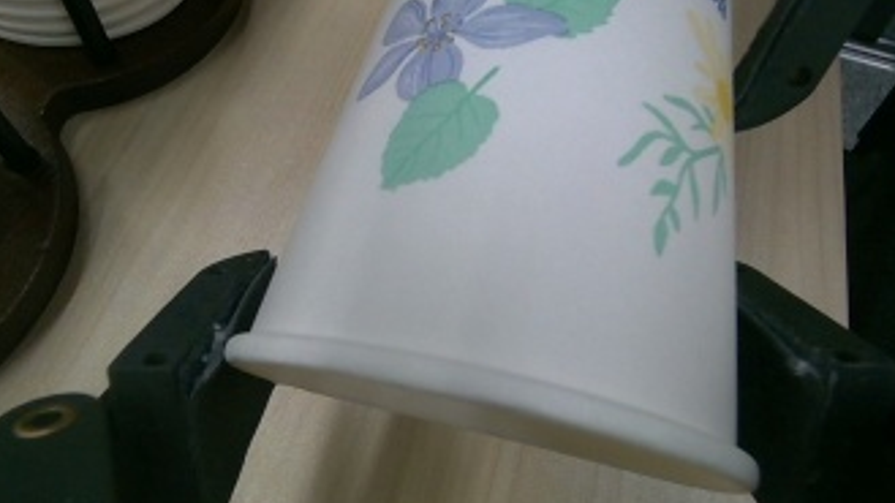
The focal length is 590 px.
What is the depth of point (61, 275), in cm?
14.6
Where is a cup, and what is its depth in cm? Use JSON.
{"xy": [499, 297], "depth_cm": 4.8}
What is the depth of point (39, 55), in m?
0.162
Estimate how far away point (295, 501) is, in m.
0.129
